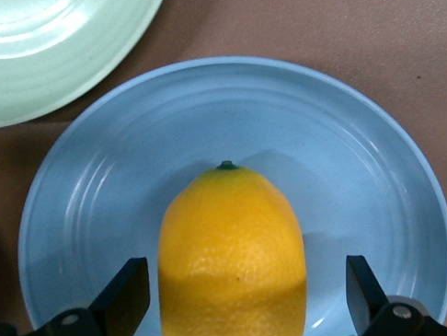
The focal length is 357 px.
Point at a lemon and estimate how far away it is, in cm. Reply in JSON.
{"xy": [231, 262], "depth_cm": 12.1}
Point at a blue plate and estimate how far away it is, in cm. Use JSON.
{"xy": [370, 170], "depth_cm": 16.2}
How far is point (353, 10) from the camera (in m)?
0.165
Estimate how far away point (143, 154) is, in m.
0.160
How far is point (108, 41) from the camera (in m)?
0.143
